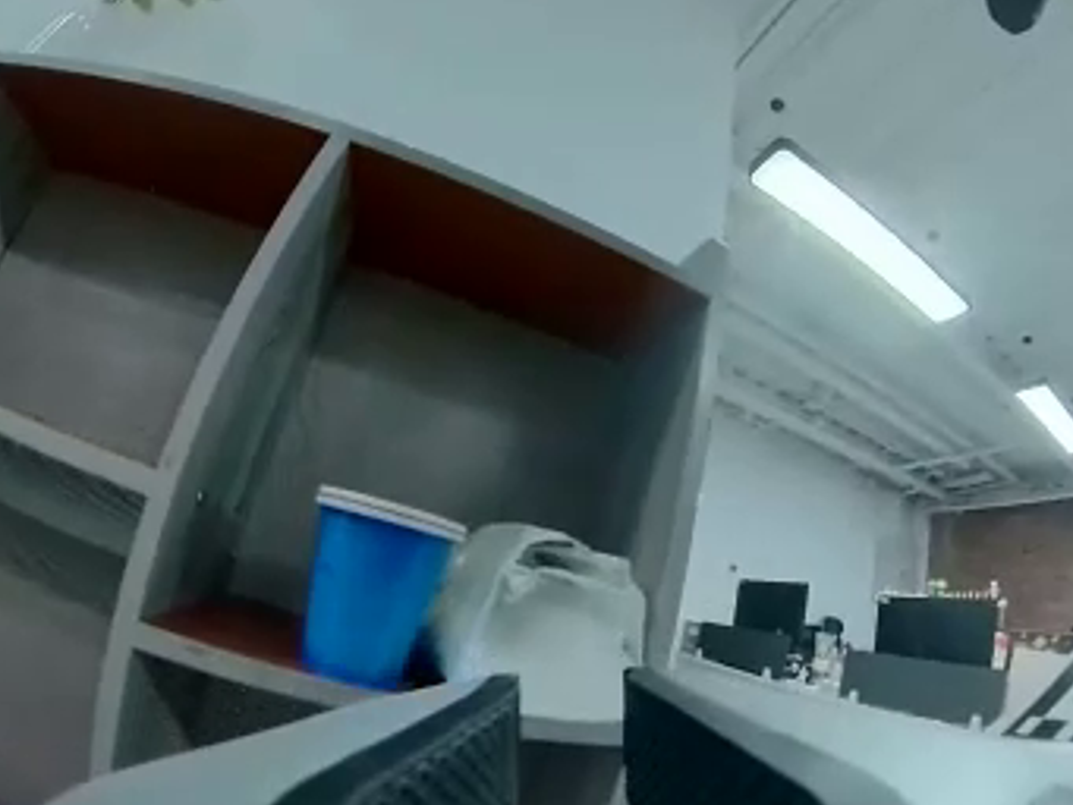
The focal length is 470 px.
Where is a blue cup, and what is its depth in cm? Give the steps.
Pixel: (382, 558)
Endpoints: (313, 574), (427, 610)
Span in the image = sqrt((427 - 313)^2 + (610 - 574)^2) = 120 px
Real span: about 5.5 cm
Depth = focal length * real span / span in the image = 470 * 5.5 / 120 = 21.5 cm
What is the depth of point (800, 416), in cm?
374.3
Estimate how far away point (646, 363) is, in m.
0.37
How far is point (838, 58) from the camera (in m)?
1.27
